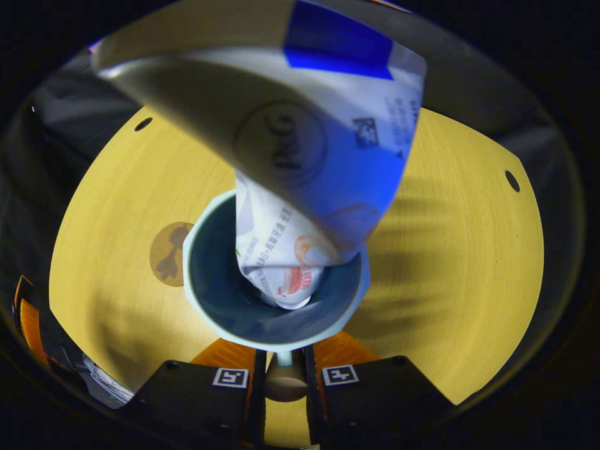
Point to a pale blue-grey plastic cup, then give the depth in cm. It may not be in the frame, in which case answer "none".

column 225, row 287, 9 cm

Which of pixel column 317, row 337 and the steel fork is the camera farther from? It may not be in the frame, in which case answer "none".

none

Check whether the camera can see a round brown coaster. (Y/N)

Y.

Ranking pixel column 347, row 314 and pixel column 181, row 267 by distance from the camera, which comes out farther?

pixel column 181, row 267

